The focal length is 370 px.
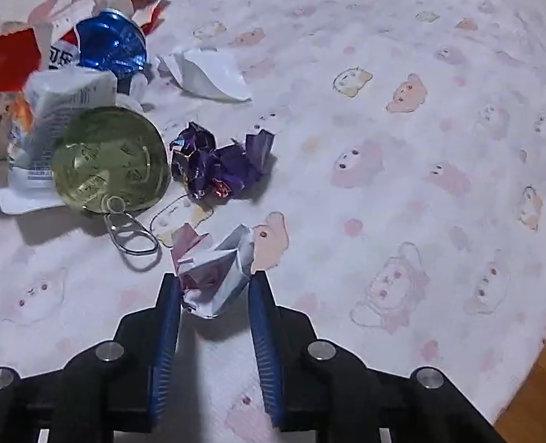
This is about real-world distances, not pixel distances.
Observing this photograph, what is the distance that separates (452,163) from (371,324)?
103mm

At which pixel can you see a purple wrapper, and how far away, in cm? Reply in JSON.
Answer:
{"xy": [222, 167], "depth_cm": 16.4}

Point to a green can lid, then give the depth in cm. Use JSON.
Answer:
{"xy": [111, 160], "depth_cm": 15.4}

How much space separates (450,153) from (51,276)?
21.1 cm

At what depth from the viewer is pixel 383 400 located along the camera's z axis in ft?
0.237

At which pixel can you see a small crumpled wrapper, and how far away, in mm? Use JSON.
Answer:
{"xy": [215, 271], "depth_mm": 124}

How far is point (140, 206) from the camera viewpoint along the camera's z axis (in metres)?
0.162

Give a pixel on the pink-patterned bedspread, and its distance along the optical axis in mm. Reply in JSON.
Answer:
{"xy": [419, 156], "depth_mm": 184}

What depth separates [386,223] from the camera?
160 mm

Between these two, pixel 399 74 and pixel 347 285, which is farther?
pixel 399 74

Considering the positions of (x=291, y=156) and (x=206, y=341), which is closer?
(x=206, y=341)

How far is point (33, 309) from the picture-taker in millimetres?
127

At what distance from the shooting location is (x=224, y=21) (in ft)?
0.921

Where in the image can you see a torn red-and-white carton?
(5, 58)

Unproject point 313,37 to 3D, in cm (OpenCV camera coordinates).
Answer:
(3.5, -14.0, 25.6)

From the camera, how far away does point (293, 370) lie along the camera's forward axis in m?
0.078

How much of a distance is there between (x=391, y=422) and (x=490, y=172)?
0.540 ft

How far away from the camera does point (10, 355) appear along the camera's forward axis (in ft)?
0.373

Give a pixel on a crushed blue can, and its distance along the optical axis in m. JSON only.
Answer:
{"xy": [111, 42], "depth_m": 0.223}

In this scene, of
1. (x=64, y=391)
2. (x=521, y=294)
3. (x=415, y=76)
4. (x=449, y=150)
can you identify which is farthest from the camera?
(x=415, y=76)

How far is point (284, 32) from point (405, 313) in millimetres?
227

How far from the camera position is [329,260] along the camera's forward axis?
0.148 metres

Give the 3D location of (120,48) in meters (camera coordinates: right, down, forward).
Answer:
(-0.107, -0.125, 0.226)
